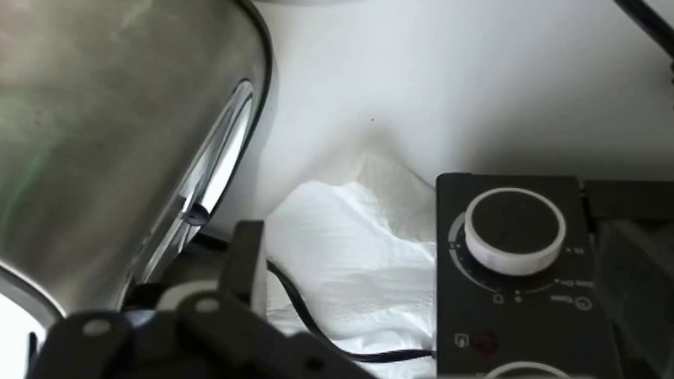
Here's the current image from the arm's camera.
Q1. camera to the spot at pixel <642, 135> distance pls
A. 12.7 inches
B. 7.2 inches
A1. A.

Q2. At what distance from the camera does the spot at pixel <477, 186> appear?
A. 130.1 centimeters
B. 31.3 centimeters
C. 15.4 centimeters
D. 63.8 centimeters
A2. B.

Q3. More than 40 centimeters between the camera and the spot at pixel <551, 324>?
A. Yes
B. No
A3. B.

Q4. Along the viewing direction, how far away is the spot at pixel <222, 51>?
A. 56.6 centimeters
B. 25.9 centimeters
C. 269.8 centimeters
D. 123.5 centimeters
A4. B.

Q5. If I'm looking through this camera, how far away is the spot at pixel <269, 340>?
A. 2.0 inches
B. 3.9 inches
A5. B.

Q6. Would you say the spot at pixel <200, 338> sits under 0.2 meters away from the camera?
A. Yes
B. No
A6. A.

